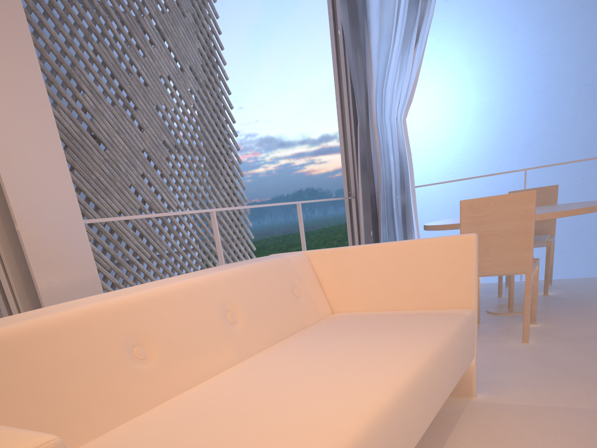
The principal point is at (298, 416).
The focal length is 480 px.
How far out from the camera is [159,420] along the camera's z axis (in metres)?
0.60

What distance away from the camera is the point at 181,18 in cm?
370

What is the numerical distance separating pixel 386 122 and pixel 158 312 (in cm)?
203

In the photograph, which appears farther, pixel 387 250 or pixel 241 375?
pixel 387 250

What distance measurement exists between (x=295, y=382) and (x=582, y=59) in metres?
8.32

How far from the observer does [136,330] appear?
69 cm

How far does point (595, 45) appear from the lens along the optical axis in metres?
6.27

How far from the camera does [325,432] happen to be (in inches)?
20.2

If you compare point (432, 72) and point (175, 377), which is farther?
point (432, 72)

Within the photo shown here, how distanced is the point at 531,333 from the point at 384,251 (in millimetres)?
700

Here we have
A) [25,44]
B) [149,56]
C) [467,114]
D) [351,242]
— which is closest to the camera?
[25,44]

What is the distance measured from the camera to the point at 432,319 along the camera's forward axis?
3.01ft

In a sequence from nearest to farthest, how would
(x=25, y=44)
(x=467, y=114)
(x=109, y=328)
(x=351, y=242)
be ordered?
(x=109, y=328)
(x=25, y=44)
(x=351, y=242)
(x=467, y=114)

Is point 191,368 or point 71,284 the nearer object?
point 191,368

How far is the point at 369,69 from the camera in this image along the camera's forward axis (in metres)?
2.20

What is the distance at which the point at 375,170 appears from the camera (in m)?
2.35

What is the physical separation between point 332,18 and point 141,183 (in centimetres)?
175

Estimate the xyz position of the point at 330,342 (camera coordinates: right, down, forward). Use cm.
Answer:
(6, -13, 84)

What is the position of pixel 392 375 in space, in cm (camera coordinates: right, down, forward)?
(13, -6, 66)

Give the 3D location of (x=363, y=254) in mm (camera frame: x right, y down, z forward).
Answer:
(145, -361, 1066)

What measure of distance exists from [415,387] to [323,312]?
499mm

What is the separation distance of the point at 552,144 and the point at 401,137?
6.24 metres

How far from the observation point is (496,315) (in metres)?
1.76
